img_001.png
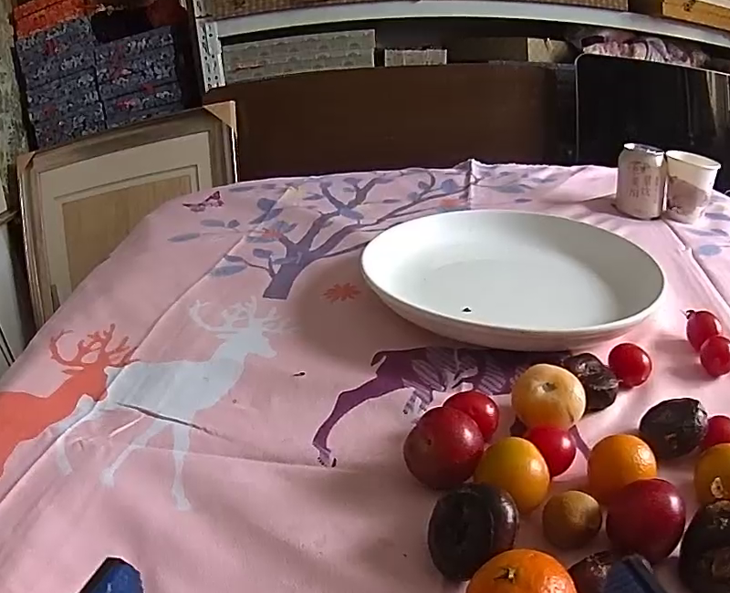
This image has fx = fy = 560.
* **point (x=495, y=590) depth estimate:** 183 millimetres
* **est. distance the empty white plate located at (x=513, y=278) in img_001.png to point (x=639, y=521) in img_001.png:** 301 millimetres
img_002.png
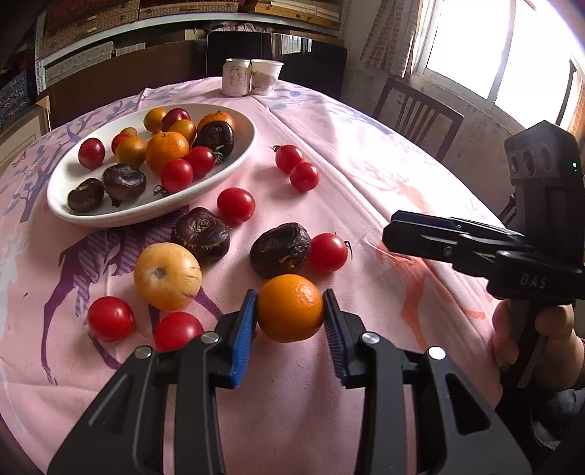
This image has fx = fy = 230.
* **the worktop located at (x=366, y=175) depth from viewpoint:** 263 millimetres
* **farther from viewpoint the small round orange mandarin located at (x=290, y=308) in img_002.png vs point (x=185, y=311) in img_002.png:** point (x=185, y=311) in img_002.png
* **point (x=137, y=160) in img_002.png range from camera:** 184 millimetres
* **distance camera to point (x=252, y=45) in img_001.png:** 1378 millimetres
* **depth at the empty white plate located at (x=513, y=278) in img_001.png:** 492 millimetres
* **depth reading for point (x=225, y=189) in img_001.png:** 871 millimetres
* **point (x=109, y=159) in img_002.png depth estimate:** 205 millimetres
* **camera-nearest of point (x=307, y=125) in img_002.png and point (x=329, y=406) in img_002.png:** point (x=329, y=406) in img_002.png
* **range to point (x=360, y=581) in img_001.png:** 229 millimetres
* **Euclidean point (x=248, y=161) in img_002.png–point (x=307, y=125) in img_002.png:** 160 millimetres
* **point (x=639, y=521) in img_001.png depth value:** 214 millimetres
